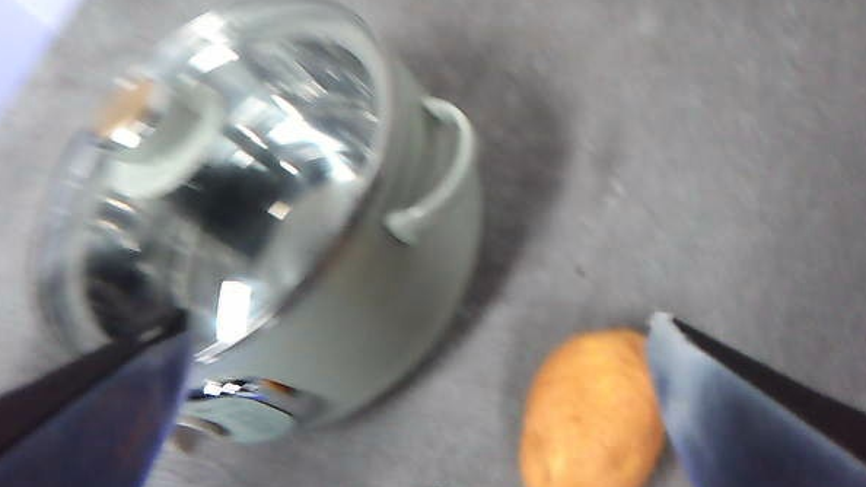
Which side of the gripper, from the camera's view, would an incorrect description put the potato on, left or right?
Answer:
left
On a centred gripper, which side is a bumper pad against the potato least needed, left or right?
Answer:
left
